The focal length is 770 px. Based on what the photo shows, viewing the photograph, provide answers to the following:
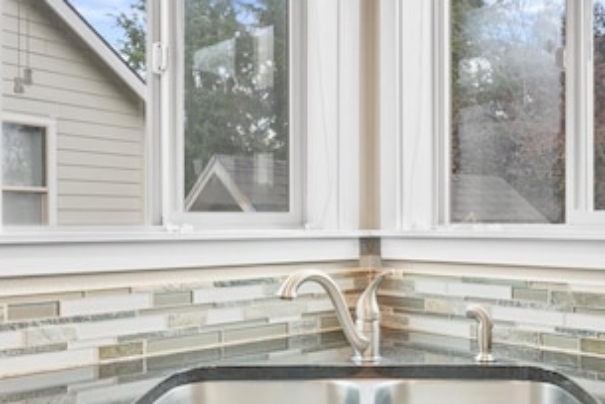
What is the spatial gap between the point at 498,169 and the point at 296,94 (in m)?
0.62

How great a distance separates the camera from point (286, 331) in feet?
6.66

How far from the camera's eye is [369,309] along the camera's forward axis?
178 centimetres

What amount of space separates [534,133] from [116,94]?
3.46 feet

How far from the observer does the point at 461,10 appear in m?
2.18

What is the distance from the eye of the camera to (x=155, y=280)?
181 centimetres

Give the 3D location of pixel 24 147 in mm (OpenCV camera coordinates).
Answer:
(-602, -118, 1751)

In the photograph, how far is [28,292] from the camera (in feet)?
5.28

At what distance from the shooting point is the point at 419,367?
165cm

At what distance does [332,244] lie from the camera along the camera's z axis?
7.02 ft

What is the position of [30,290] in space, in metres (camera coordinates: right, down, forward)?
(-0.55, 0.18, 1.61)

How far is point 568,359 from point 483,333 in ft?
0.66

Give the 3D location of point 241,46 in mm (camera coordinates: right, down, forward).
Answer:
(-164, -425, 2151)

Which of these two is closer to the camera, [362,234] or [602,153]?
[602,153]

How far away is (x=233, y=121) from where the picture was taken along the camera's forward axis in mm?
2120

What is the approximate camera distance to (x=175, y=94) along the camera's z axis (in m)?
1.99

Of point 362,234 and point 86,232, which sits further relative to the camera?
point 362,234

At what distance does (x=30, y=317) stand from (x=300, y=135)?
0.94 metres

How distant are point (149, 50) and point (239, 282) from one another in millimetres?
613

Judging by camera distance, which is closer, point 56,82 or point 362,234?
point 56,82

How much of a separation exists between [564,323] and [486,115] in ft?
2.11
